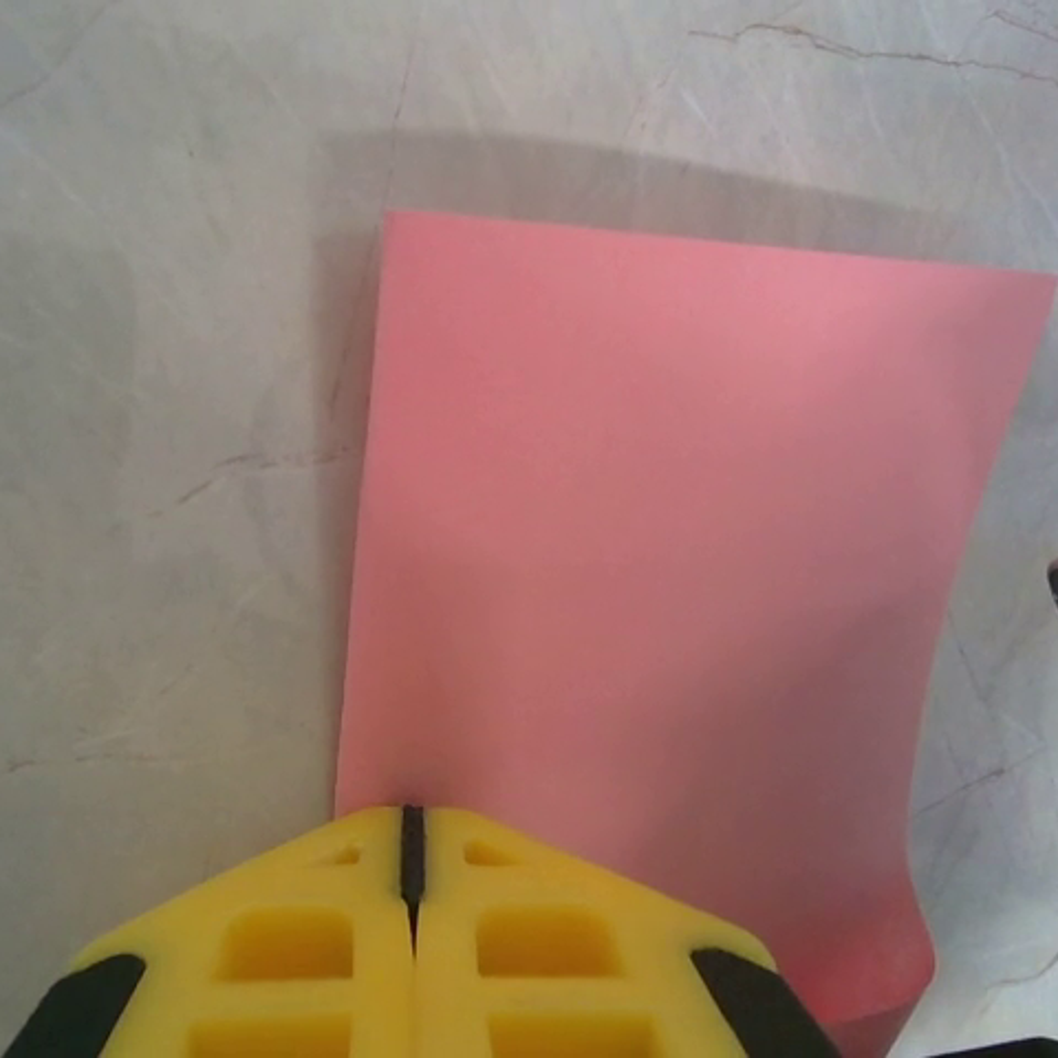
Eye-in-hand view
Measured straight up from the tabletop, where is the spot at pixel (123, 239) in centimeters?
~0 cm
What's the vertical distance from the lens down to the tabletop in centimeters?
~8 cm
